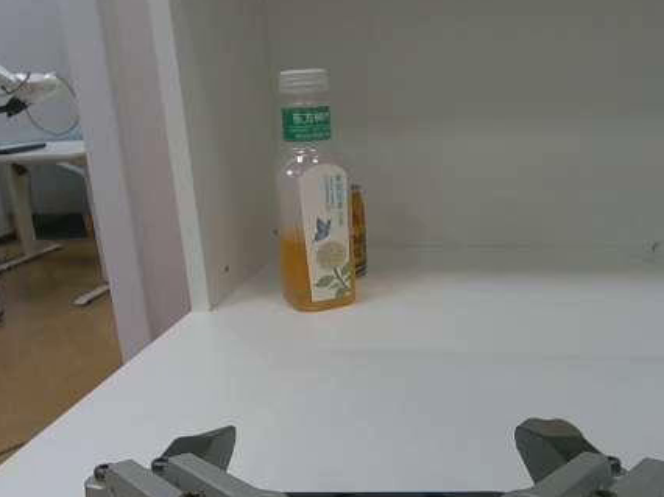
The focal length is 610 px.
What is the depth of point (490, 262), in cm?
66.8
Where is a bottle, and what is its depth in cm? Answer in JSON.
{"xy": [314, 184], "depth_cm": 51.0}
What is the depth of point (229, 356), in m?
0.466
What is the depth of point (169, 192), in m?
0.795
